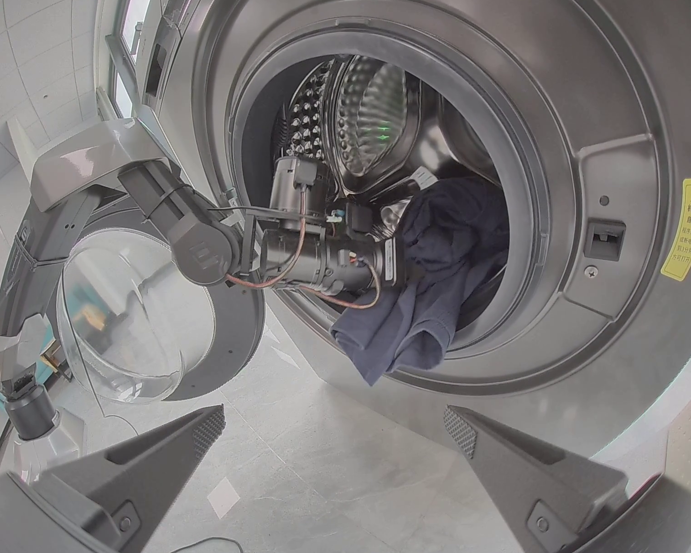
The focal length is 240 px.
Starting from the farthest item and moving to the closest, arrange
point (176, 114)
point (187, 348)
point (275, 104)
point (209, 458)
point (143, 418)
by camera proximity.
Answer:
1. point (143, 418)
2. point (209, 458)
3. point (187, 348)
4. point (176, 114)
5. point (275, 104)

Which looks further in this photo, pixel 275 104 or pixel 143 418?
pixel 143 418

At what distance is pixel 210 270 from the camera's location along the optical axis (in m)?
0.19

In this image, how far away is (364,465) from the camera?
0.42 metres

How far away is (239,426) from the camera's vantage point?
597 mm

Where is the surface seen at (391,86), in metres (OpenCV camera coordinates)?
(0.083, -0.327, 0.342)

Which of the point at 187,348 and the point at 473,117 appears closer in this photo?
the point at 473,117

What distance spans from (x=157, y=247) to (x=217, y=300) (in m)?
0.12

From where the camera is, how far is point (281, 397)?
2.131ft

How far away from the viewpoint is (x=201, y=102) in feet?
0.68

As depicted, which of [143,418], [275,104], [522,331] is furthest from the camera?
[143,418]

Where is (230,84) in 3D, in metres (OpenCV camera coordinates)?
(-0.107, -0.187, 0.175)

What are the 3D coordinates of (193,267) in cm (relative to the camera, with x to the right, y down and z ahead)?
(-13.6, -1.0, 18.8)

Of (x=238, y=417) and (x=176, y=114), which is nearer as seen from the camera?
(x=176, y=114)

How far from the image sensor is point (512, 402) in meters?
0.20

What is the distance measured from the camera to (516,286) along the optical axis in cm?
14.0

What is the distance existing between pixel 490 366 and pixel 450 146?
335mm

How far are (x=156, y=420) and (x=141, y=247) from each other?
3.006ft

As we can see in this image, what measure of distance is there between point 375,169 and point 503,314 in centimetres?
40.1

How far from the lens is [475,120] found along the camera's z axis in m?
0.10

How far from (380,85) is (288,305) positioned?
42.6 centimetres

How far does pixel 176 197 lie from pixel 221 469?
2.312ft

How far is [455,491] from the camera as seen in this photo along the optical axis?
0.32 meters
